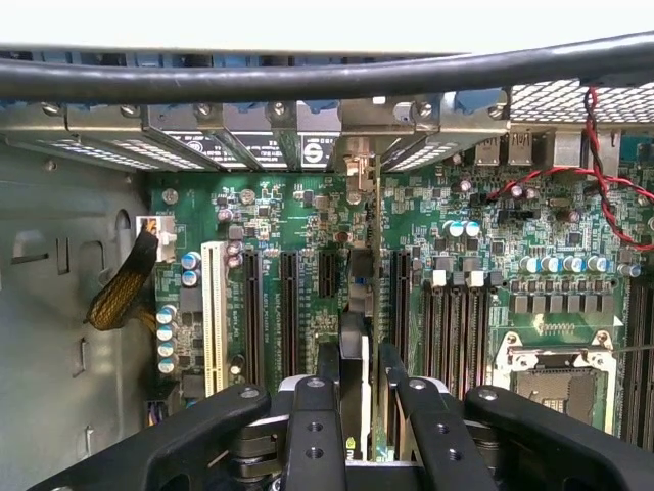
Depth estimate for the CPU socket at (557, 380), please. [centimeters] Somewhere near 23.5 cm.
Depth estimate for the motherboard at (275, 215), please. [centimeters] Somewhere near 22.2 cm.
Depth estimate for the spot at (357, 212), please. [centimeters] Somewhere near 22.4 cm.
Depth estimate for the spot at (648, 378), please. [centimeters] Somewhere near 24.0 cm.
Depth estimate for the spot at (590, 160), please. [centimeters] Somewhere near 19.8 cm.
